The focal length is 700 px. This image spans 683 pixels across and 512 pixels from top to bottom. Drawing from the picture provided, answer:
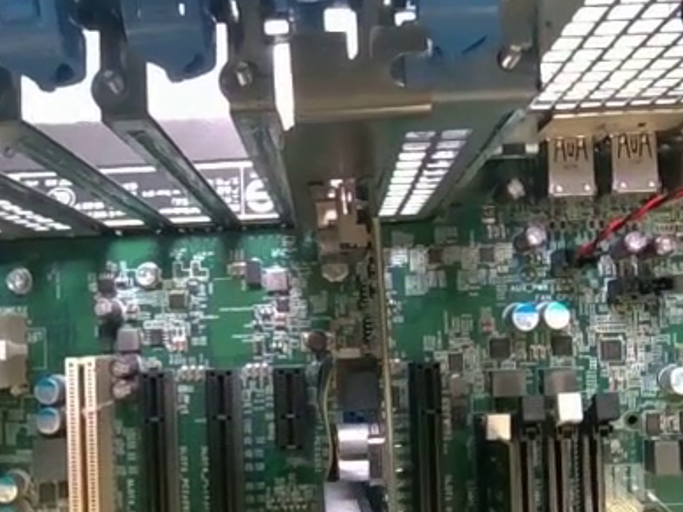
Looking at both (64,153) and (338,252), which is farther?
(338,252)

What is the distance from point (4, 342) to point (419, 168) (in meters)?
0.130

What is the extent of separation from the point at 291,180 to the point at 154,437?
98 millimetres

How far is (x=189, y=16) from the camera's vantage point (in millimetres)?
98

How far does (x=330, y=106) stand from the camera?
112 millimetres

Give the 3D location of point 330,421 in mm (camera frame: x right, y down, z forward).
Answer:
(-4, 51, 211)

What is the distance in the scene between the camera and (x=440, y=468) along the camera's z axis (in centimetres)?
20.5

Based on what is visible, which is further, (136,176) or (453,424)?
(453,424)

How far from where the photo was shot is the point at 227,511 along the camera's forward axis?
20.4cm

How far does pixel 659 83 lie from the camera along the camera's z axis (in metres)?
0.171

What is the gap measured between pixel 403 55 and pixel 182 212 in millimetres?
104

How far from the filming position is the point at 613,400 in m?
0.195

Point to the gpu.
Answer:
(356, 442)

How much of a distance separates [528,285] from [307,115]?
4.93 inches

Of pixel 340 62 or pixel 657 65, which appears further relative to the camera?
pixel 657 65

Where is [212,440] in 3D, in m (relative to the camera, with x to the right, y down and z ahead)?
(-0.039, 0.056, 0.204)

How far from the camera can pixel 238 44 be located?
11.0 cm

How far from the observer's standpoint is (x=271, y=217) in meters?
0.211
